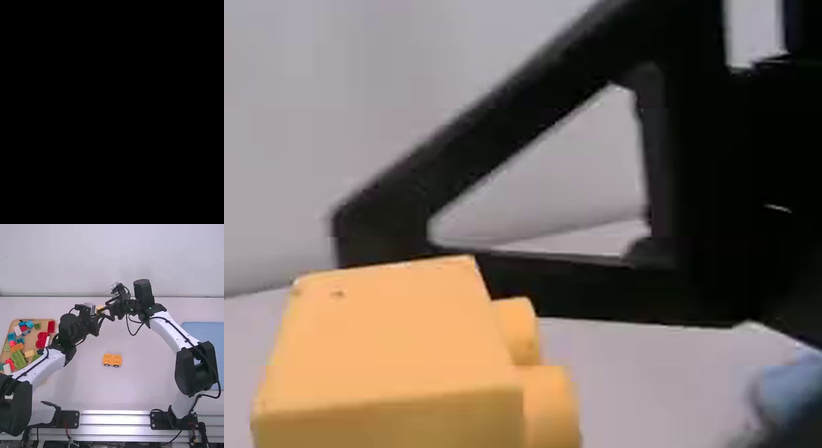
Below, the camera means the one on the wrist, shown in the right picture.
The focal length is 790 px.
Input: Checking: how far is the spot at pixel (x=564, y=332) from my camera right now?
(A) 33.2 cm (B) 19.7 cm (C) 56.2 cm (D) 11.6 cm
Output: C
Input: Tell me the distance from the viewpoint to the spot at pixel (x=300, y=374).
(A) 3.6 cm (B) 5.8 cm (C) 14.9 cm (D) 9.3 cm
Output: B
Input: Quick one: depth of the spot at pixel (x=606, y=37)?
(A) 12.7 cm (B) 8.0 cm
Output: A
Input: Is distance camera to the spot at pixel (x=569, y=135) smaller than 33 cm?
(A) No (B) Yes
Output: A
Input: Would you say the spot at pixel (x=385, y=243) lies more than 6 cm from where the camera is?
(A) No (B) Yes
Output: B
